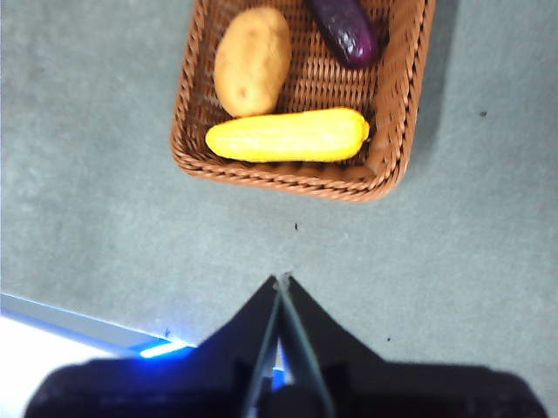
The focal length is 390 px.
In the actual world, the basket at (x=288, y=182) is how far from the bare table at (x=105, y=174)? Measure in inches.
8.7in
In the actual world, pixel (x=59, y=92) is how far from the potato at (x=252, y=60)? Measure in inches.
10.0in
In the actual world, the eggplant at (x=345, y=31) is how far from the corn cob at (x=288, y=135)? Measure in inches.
3.8in
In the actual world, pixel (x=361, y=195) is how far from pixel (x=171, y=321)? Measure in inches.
8.9in
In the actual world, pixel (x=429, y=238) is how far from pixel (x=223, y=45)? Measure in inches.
9.2in
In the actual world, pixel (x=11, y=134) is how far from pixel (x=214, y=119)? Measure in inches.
10.1in
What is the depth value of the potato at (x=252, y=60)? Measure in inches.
12.3in
